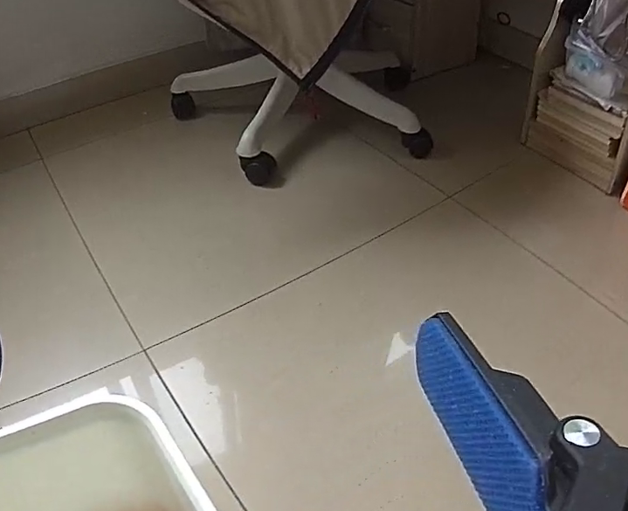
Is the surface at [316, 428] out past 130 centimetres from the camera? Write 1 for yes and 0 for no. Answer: 0
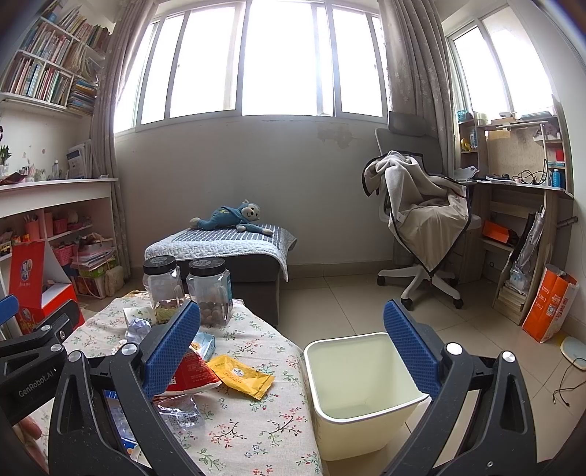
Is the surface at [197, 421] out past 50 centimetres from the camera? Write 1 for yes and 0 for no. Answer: 0
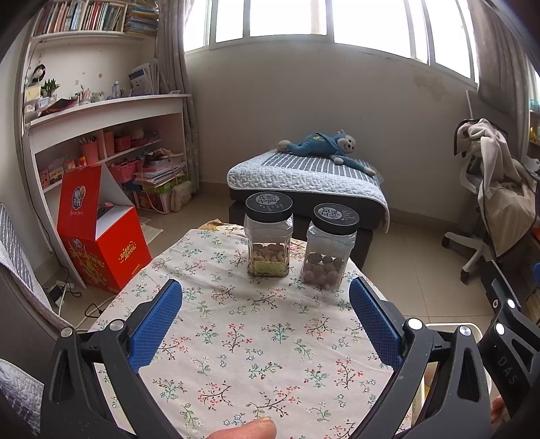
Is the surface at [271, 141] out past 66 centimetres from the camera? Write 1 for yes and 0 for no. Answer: 1
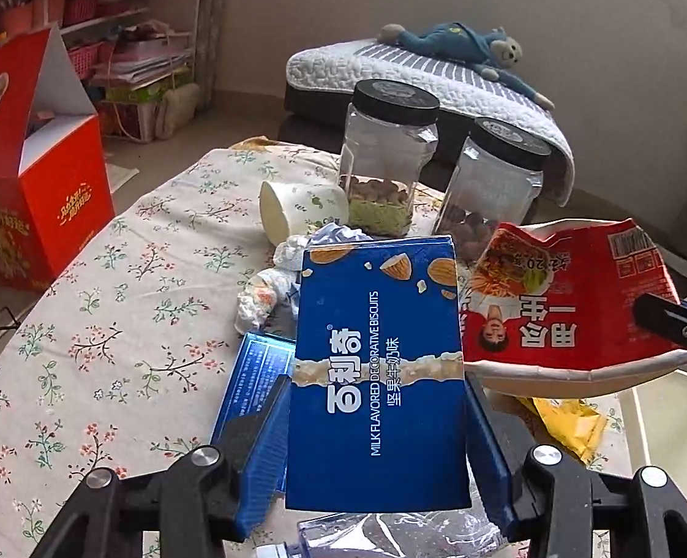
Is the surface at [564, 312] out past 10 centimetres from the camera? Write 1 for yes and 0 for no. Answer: 1
